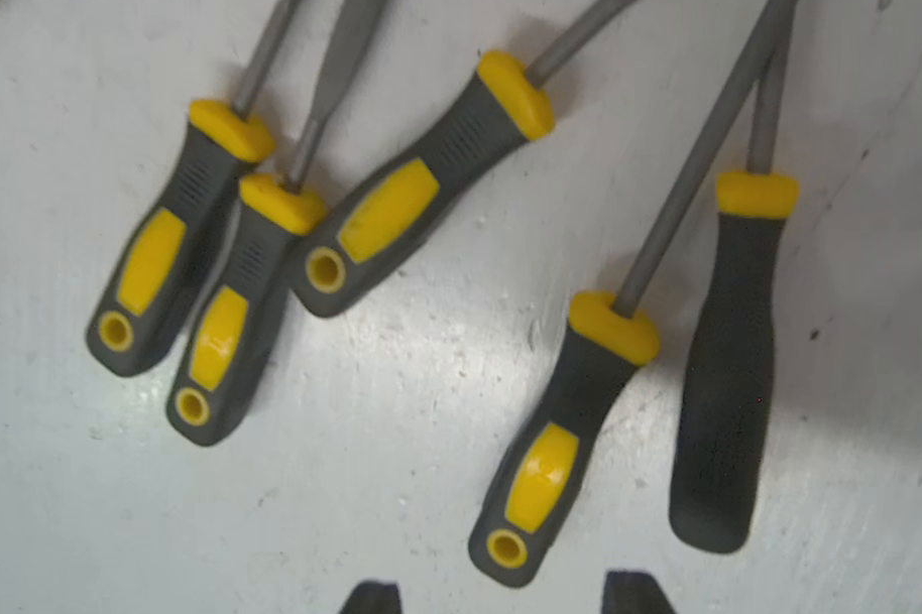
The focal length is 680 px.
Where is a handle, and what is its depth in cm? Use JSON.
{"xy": [606, 342], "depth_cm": 11.6}
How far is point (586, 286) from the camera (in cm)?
12.5
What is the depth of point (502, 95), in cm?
11.4
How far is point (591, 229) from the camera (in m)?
0.123
